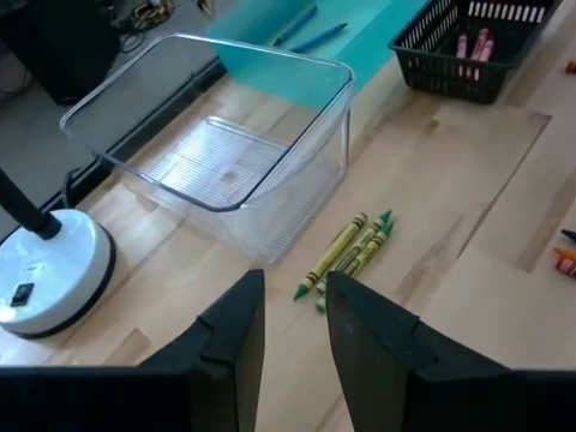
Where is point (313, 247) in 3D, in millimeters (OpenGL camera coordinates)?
(21, -27, -326)

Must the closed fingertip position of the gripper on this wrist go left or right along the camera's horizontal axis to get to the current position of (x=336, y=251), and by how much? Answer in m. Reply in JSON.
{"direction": "right", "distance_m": 0.036}

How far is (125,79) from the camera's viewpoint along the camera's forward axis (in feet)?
1.30

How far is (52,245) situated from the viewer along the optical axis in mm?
355

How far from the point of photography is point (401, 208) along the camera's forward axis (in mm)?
331

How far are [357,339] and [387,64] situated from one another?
42.3 centimetres

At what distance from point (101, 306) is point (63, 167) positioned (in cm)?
184.7

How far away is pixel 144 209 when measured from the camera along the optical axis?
1.305 ft

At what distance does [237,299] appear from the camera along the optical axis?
0.273 feet

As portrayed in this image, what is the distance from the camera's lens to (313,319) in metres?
0.29

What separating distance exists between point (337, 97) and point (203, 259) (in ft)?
0.58

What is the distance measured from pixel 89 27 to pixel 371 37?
2421mm

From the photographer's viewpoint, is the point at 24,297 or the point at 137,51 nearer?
the point at 24,297

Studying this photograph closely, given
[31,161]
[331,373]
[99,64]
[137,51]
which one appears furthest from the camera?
[137,51]

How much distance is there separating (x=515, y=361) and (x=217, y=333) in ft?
0.81

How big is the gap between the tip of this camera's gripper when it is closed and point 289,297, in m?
0.20

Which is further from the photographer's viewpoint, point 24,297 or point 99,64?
point 99,64

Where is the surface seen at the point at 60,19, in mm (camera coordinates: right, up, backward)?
(-1224, 1056, -2001)

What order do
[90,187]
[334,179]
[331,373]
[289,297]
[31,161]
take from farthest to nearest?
[31,161], [90,187], [334,179], [289,297], [331,373]

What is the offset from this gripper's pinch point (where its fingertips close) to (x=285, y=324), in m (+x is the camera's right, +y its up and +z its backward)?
(-0.005, -0.062, -0.182)

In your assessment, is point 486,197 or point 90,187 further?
point 90,187

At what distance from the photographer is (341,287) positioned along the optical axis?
0.309 ft

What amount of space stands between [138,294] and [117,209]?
0.381 feet

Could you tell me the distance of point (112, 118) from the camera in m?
0.42

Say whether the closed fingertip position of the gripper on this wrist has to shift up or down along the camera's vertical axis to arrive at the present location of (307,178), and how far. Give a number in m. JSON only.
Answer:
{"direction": "up", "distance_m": 0.054}

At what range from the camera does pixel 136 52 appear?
2.44m

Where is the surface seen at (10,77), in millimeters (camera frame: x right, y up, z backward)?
(-1962, 980, -2598)
